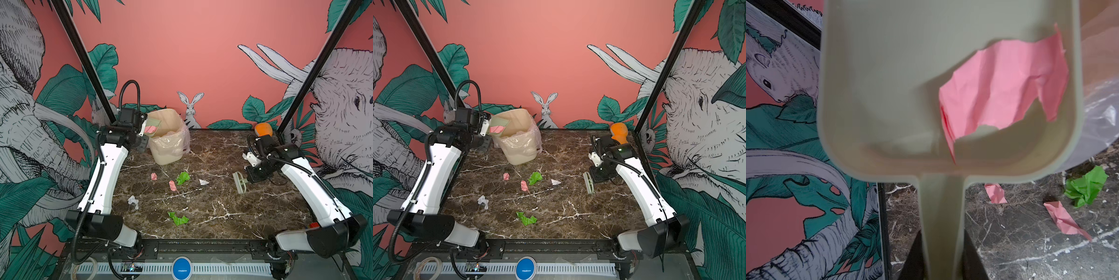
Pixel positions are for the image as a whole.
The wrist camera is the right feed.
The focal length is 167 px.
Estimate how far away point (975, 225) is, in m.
0.376
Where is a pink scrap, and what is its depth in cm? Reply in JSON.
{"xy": [1005, 87], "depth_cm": 8.5}
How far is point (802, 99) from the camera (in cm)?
36.0
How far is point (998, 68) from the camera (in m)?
0.084
